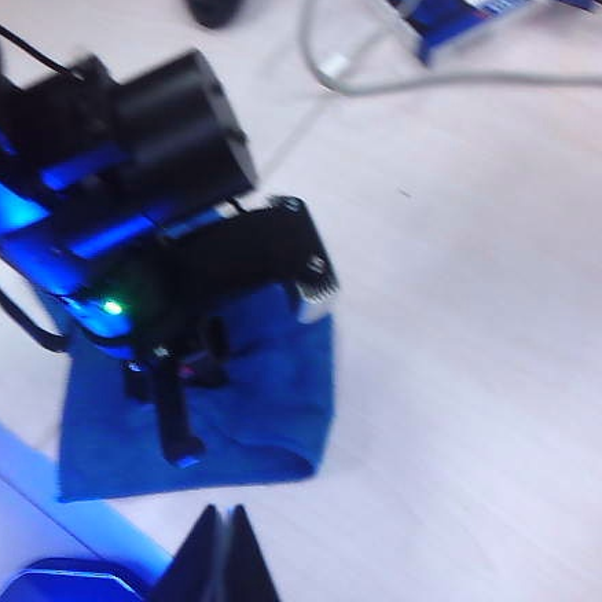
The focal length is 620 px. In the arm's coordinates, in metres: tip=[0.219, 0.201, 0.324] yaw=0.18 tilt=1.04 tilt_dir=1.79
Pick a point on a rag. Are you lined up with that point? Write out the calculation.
Rag: pixel (267, 417)
Where the gripper would land if lowered vertically: (297, 579)
Gap right in the picture ≈ -0.018 m
Gap up in the picture ≈ 0.087 m
Picture right, in the arm's axes = (cos(yaw), sin(yaw)) = (cos(0.18), sin(0.18)) = (0.984, 0.179)
Picture up, in the arm's axes = (-sin(yaw), cos(yaw)) = (-0.179, 0.984)
Move = gap right × picture right + gap up × picture up = -0.018 × (0.984, 0.179) + 0.087 × (-0.179, 0.984) = (-0.033, 0.082) m
New position = tip + move = (0.219, 0.201) + (-0.033, 0.082) = (0.186, 0.283) m
Distance to move = √((-0.033)² + 0.082²) = 0.088 m
Lined up (within 0.02 m)? 0.088 ≥ 0.02, so no
